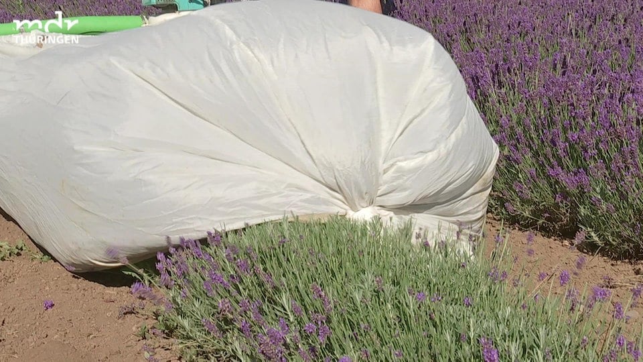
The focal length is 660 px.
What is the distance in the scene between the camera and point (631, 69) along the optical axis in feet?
10.0

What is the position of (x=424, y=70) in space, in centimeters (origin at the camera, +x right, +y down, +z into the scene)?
(34, -37, 218)

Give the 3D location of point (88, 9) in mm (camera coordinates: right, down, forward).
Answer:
(-1969, -1449, 5539)

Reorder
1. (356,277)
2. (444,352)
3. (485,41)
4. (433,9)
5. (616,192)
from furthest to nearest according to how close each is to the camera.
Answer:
(433,9) > (485,41) > (616,192) > (356,277) > (444,352)

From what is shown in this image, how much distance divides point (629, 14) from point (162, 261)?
343 centimetres

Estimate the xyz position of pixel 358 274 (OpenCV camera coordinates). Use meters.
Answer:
(0.10, 0.24, 1.71)

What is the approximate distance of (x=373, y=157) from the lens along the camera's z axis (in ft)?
6.70

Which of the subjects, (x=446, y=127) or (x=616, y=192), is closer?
(x=446, y=127)

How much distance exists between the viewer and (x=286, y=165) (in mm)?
2027

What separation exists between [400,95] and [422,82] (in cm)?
10

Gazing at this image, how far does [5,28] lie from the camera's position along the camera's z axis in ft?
9.98

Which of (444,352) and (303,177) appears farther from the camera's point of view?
(303,177)

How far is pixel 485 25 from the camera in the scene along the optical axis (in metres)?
4.01

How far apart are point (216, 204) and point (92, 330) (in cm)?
57

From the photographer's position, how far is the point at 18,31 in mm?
2955

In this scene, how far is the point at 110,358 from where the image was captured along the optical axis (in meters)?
1.90

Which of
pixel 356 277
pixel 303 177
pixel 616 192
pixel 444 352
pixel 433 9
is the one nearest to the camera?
pixel 444 352

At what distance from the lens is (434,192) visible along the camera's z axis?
210 centimetres

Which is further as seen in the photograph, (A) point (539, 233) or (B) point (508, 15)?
(B) point (508, 15)

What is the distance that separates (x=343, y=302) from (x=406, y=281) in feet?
0.55

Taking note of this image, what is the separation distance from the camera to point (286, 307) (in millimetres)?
1563

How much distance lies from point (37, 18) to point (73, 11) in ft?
0.96

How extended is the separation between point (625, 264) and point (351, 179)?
4.31 feet
